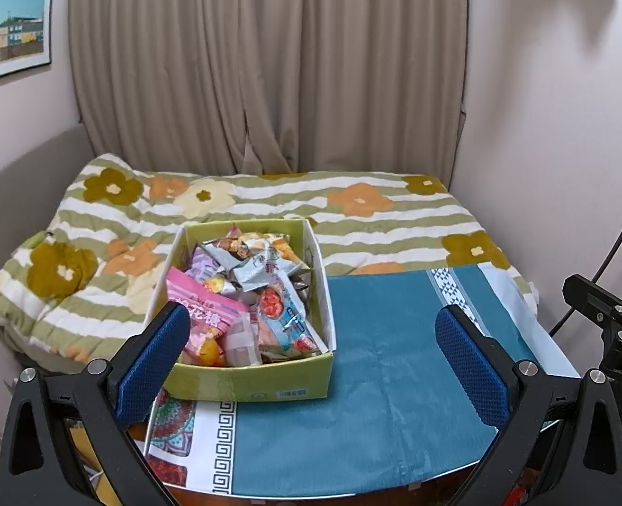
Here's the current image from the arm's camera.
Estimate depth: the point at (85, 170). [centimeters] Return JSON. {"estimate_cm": 105.2}
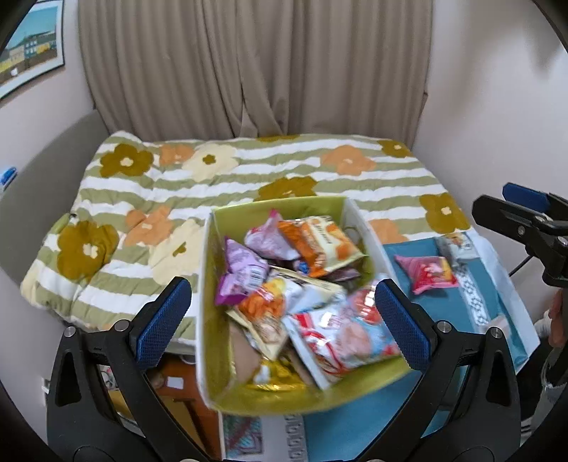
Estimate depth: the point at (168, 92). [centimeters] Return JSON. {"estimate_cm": 103.8}
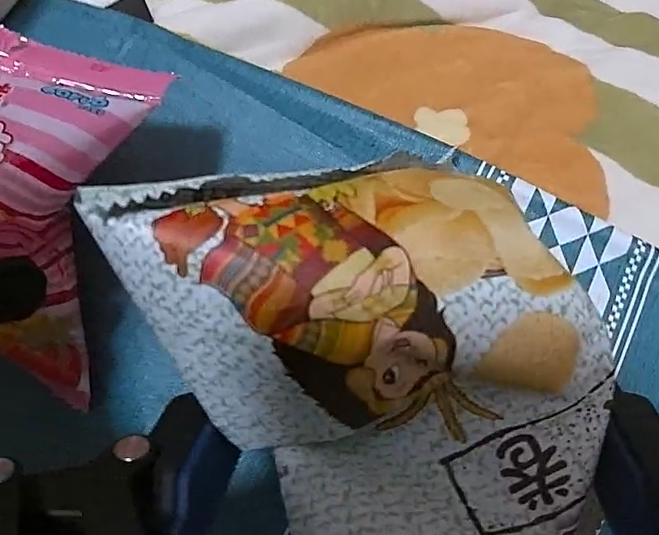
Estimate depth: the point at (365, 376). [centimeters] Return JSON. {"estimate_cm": 8.3}
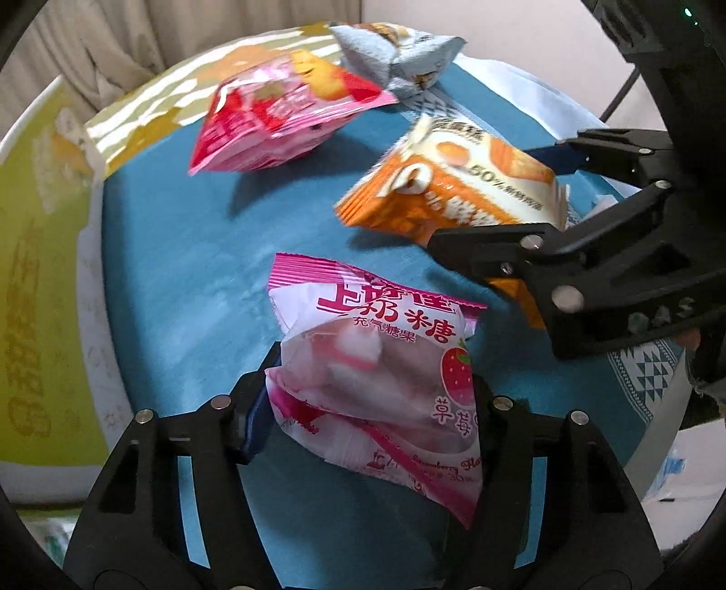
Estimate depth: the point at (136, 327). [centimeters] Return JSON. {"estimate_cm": 12.9}
